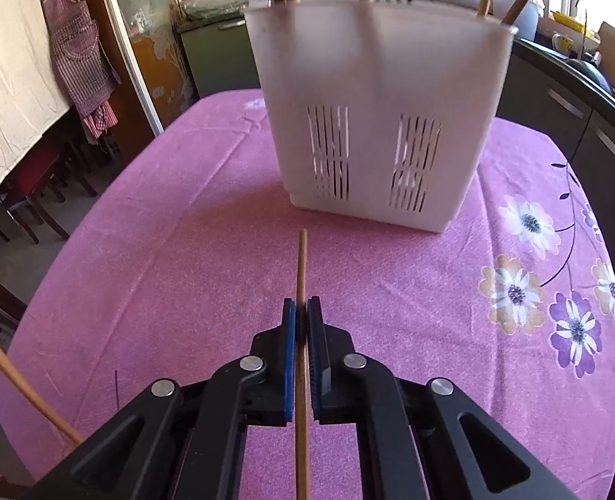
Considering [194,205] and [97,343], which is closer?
[97,343]

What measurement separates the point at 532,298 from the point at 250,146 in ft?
1.011

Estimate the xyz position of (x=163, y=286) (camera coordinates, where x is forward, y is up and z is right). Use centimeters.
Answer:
(19.6, -2.9, -11.1)

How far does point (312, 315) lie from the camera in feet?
0.346

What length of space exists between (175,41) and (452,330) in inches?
68.85

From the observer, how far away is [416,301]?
0.172 meters

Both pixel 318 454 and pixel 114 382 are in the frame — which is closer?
pixel 318 454

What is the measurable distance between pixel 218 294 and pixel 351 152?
0.426ft

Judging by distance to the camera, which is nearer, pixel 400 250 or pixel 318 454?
pixel 318 454

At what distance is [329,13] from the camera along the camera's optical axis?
0.095 meters

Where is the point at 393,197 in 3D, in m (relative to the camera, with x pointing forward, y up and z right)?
(0.185, 0.036, 0.060)

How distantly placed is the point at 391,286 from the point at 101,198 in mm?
337

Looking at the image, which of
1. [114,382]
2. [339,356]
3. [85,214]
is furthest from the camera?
[85,214]

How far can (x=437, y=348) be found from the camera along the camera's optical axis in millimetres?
152

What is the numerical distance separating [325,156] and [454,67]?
99mm

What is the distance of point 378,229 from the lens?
209 millimetres

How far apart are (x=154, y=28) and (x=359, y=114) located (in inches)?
58.41

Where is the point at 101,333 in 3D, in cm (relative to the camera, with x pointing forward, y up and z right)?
(17.3, -6.8, -16.2)

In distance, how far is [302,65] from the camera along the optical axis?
124mm

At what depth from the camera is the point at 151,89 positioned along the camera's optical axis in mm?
980

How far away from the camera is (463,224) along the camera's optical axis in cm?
20.4

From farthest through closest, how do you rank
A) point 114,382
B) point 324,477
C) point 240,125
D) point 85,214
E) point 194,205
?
point 85,214
point 240,125
point 194,205
point 114,382
point 324,477

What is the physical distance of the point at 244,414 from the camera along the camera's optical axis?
2.65 inches
